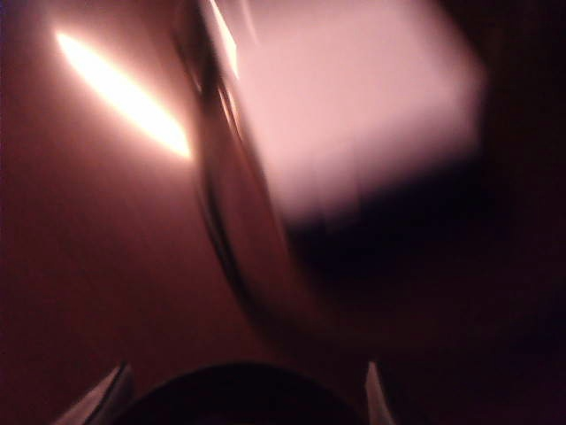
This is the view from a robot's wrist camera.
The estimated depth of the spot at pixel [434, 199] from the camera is 6.5 in.
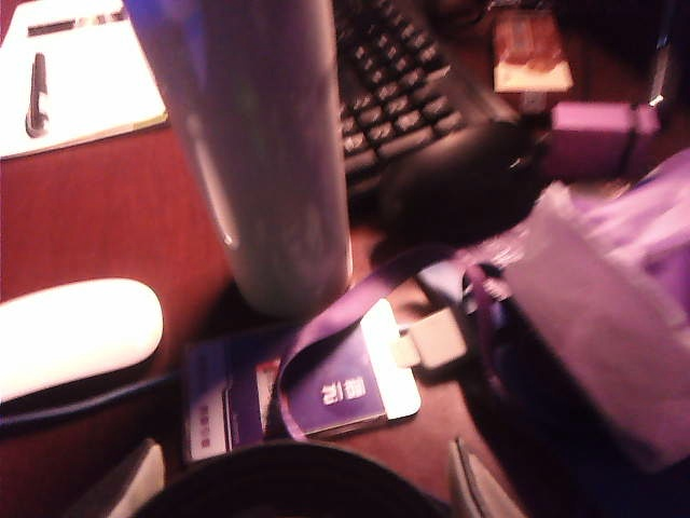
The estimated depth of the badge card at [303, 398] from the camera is 8.9 in.
